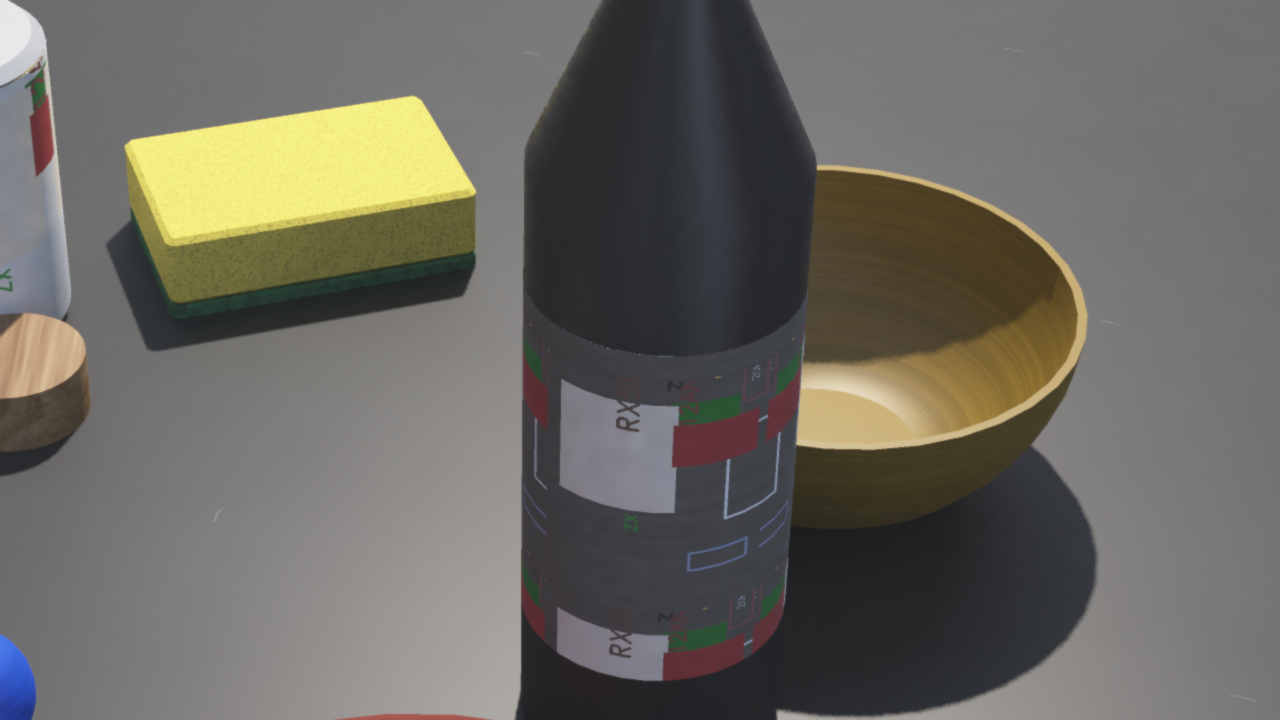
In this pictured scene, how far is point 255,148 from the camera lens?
103.8cm

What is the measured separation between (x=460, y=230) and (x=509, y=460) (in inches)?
4.52

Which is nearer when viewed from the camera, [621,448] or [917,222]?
[621,448]

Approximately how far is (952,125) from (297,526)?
0.35 metres

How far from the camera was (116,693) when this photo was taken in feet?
2.78

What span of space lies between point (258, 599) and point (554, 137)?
22.5 centimetres

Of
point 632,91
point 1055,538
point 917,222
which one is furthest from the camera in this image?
point 917,222

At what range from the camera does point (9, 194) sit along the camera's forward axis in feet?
3.11

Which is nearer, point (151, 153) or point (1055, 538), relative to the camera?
point (1055, 538)

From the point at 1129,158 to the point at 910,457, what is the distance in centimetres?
30.1

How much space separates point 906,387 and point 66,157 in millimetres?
341

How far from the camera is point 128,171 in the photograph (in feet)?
3.42

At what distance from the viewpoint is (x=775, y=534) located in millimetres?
793

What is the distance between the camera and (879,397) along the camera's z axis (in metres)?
0.97

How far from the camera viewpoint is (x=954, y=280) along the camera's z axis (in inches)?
38.43

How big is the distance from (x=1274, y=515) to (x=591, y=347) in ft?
0.97

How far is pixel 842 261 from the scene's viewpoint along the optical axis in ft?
3.25

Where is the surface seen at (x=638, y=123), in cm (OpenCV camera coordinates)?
(0.0, -5.8, 71.0)

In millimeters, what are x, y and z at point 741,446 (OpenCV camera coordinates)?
(27, 23, 760)

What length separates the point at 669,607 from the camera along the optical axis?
2.572 feet

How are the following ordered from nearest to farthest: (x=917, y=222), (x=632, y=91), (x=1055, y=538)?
(x=632, y=91), (x=1055, y=538), (x=917, y=222)

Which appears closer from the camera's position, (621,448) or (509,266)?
(621,448)

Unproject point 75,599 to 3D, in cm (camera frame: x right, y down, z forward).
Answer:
(-17.3, 7.3, 88.2)
